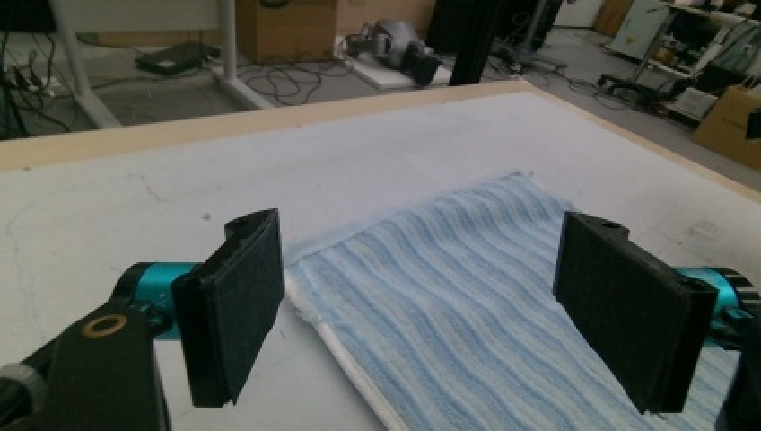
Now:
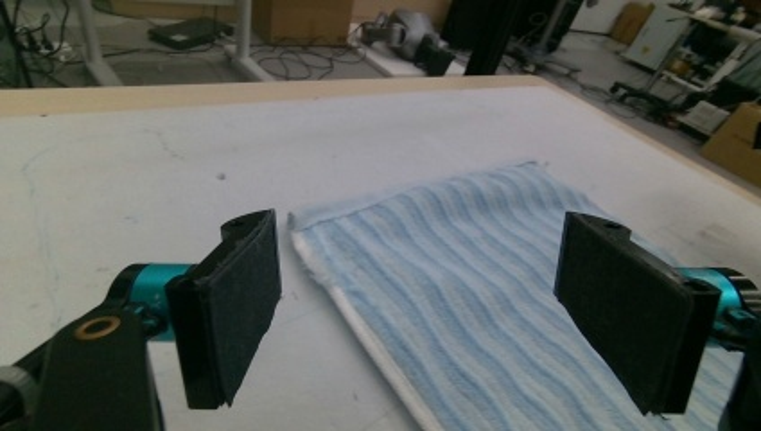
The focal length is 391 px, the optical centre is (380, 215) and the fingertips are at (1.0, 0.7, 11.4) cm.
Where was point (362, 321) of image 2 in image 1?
[350, 357]
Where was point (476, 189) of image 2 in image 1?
[460, 207]
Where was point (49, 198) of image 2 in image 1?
[34, 255]
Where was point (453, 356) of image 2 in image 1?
[443, 385]
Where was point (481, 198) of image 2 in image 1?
[466, 216]
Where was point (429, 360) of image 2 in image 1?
[419, 391]
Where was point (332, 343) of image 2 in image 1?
[321, 383]
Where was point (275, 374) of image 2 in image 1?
[264, 420]
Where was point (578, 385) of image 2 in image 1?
[570, 405]
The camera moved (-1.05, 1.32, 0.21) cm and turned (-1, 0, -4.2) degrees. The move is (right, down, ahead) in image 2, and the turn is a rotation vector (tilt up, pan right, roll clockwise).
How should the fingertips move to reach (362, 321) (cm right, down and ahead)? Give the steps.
Same point in image 1: (350, 357)
Lens distortion: small
Without the rotation = (350, 357) rotated by (1, 0, 4.2) degrees = (340, 347)
Parallax in y = 347 − 321 = 26 px
Pixels from centre = 347 − 215 = 132 px
Depth = (focal length × move down − pixels from centre × move ahead) ÷ parallax = (391 × 1.32 − 132 × 0.21) ÷ 26 = (516.12 − 27.72) ÷ 26 = 488.4 ÷ 26 = 18.8 cm
Right of the camera = (x − centre x) × depth ÷ focal length = (362 − 380) × 18.8 ÷ 391 = -0.9 cm
Down from the camera = (y − centre y) × depth ÷ focal length = (321 − 215) × 18.8 ÷ 391 = 5.1 cm
From the fingertips = (right, down, depth) − fingertips = (-0.9, 5.1, 18.8) − (1.0, 0.7, 11.4) = (-1.9, 4.4, 7.4) cm
If I closed now, would that point be between the fingertips? no
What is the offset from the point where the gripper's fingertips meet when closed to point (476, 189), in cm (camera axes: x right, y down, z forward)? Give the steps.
Same point in image 1: (460, 207)
Lens distortion: small
Without the rotation = (460, 207) rotated by (1, 0, 4.2) degrees = (461, 206)
Parallax in y = 206 − 189 = 17 px
Pixels from centre = 206 − 215 = -9 px
Depth = (focal length × move down − pixels from centre × move ahead) ÷ parallax = (391 × 1.32 − (-9) × 0.21) ÷ 17 = (516.12 − (-1.89)) ÷ 17 = 518.01 ÷ 17 = 30.5 cm
Right of the camera = (x − centre x) × depth ÷ focal length = (476 − 380) × 30.5 ÷ 391 = 7.5 cm
Down from the camera = (y − centre y) × depth ÷ focal length = (189 − 215) × 30.5 ÷ 391 = -2.0 cm
From the fingertips = (right, down, depth) − fingertips = (7.5, -2.0, 30.5) − (1.0, 0.7, 11.4) = (6.5, -2.7, 19.1) cm
If I closed now, would that point be between the fingertips? no
